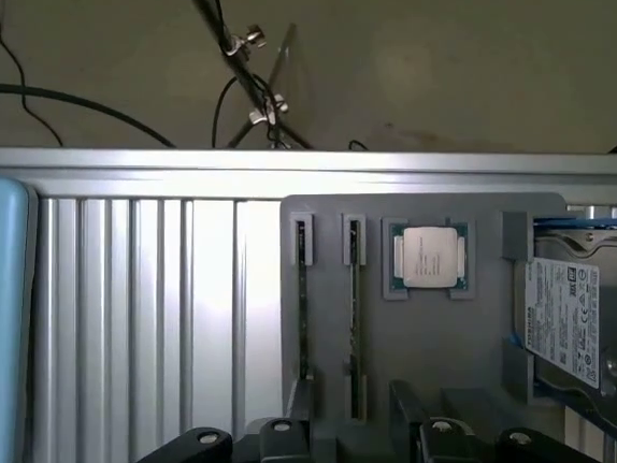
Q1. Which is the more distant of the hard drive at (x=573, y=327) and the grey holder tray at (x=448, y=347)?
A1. The grey holder tray is the more distant one.

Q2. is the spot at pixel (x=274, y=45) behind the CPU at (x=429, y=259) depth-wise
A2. yes

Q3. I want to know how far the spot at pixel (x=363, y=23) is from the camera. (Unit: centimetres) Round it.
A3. Around 118 centimetres.

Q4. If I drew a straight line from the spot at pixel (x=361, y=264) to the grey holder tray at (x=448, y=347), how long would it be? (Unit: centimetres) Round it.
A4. I'd say 9 centimetres.

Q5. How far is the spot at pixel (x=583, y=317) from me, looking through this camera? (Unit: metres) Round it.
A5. Roughly 0.22 metres from the viewpoint.

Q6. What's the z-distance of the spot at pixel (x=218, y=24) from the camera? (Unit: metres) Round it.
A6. That's 0.42 metres.

